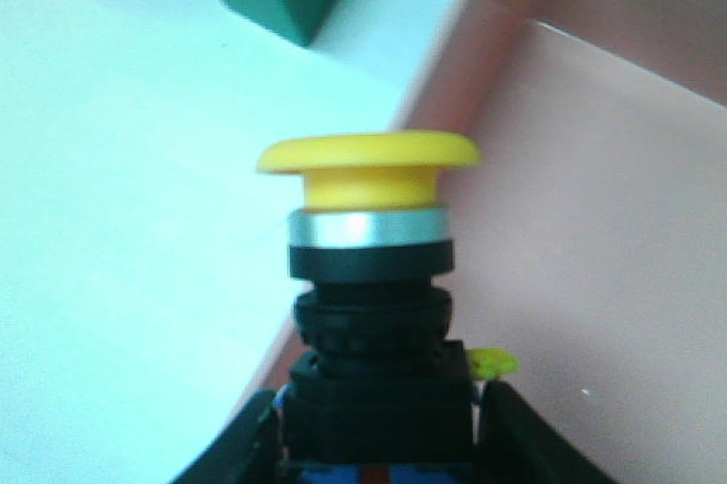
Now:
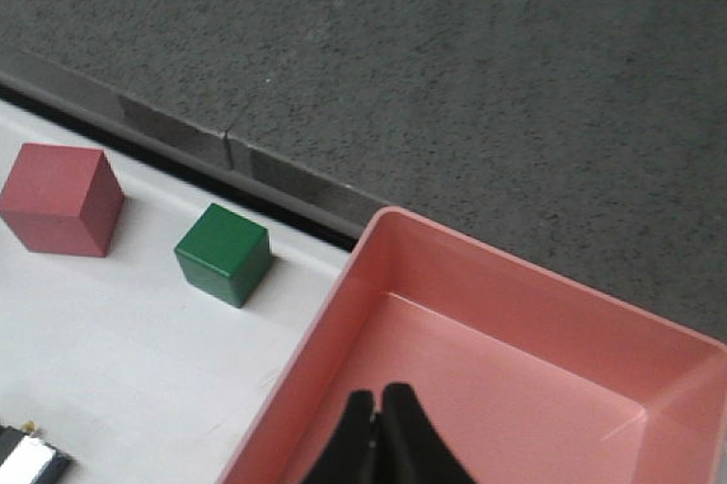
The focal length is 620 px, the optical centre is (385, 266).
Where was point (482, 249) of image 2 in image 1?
out of view
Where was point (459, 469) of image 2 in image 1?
on the gripper
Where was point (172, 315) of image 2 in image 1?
[209, 58]
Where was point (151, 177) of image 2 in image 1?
out of view
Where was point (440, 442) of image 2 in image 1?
on the gripper
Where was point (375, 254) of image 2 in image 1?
out of view
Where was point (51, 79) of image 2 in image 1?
out of view
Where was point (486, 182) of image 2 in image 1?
out of view
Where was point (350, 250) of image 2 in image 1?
out of view
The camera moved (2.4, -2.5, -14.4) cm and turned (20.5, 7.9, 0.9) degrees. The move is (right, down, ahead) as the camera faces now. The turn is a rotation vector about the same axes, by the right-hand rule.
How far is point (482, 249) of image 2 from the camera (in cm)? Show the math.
Match in image 1: out of view, so can't triangulate
Depth by eye ≈ 37.2 cm
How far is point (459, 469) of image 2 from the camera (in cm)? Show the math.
Match in image 1: it moves with the camera, so can't triangulate
Depth by eye ≈ 8.5 cm
